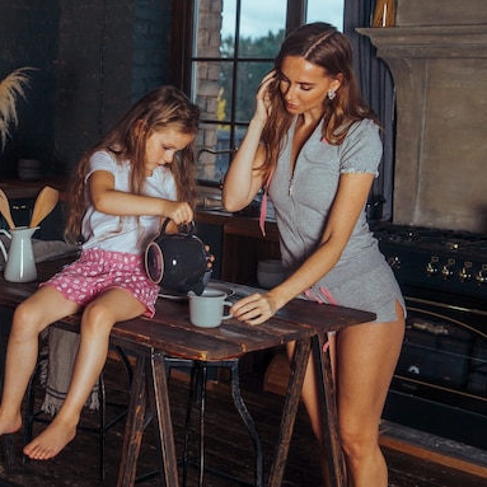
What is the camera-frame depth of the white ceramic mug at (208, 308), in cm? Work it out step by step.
Edge pixels: (189, 315), (230, 315)
Physical span parallel to the image plane ≈ 11.5 cm
Span in pixels = 230 - 189 = 41 px
Focal length ≈ 1000 px
Depth = focal length · physical span / span in pixels = 1000 · 11.5 / 41 = 280.5 cm
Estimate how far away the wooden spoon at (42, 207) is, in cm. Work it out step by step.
Edge pixels: (53, 187), (33, 228)
Physical span parallel to the image plane ≈ 16.1 cm
Span in pixels = √((53 - 33)² + (228 - 187)²) = 46 px
Depth = focal length · physical span / span in pixels = 1000 · 16.1 / 46 = 350.0 cm
